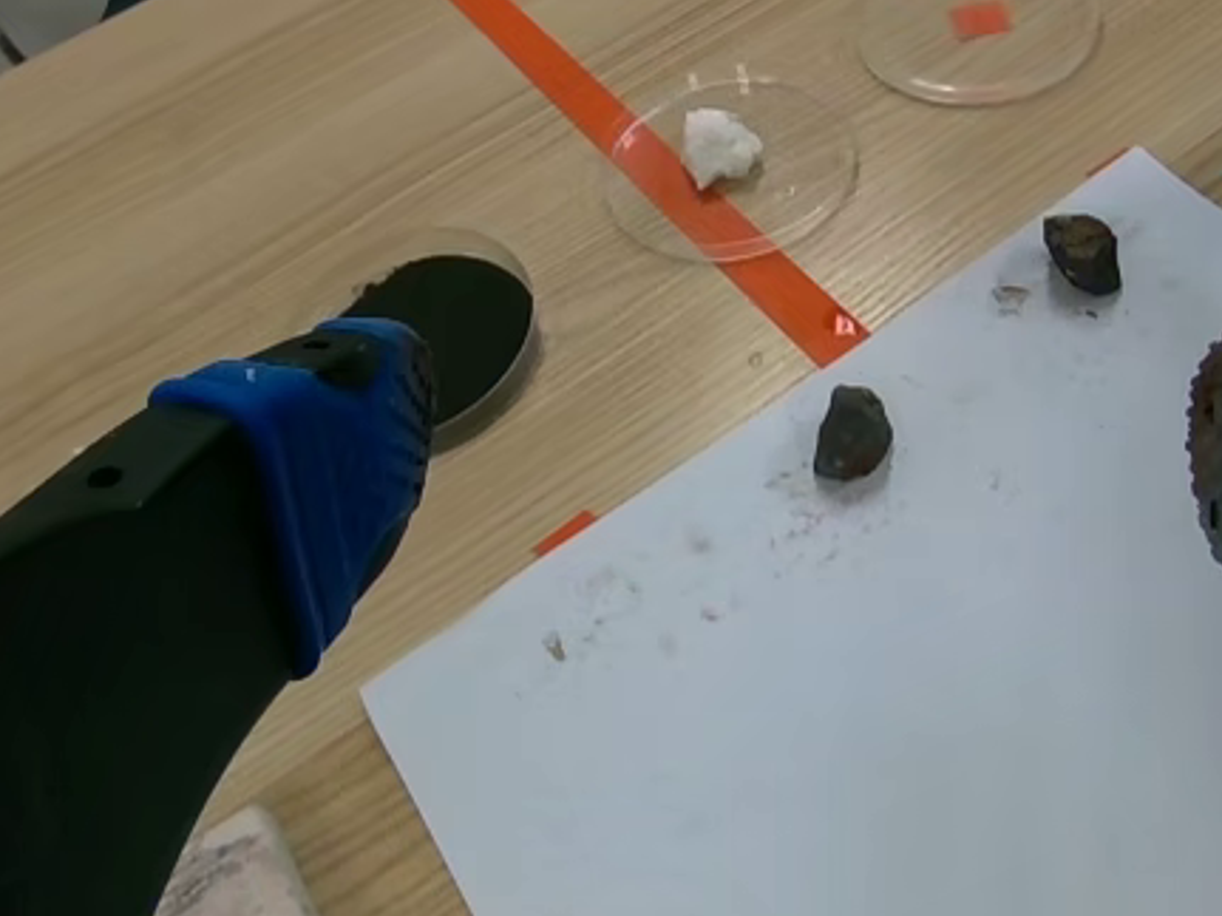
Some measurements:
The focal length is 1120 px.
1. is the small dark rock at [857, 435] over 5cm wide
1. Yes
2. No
2.
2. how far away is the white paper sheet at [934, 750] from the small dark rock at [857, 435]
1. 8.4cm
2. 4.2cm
1.
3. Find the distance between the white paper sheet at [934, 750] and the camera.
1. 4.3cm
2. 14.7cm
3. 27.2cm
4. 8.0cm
3.
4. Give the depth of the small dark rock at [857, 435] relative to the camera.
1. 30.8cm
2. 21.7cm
1.
